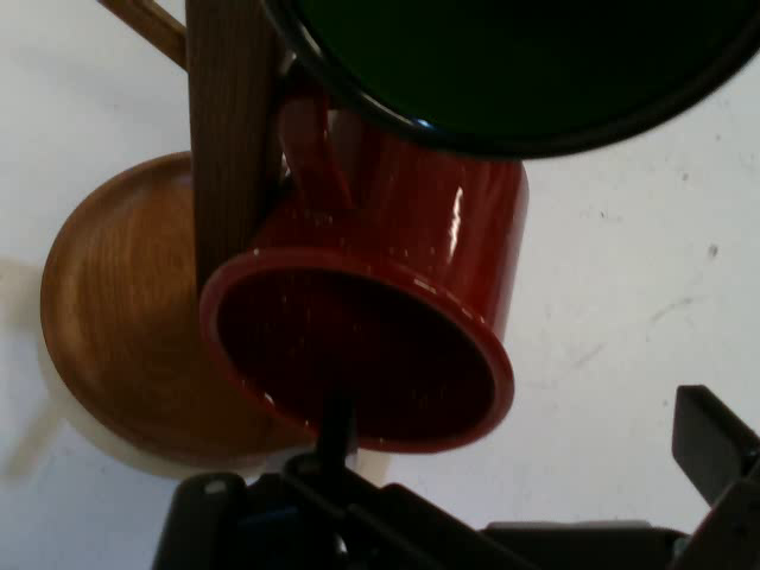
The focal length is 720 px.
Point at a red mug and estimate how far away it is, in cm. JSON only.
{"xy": [368, 291], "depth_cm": 27.8}
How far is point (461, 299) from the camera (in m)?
0.193
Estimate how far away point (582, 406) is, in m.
0.325
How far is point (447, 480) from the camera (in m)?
0.296
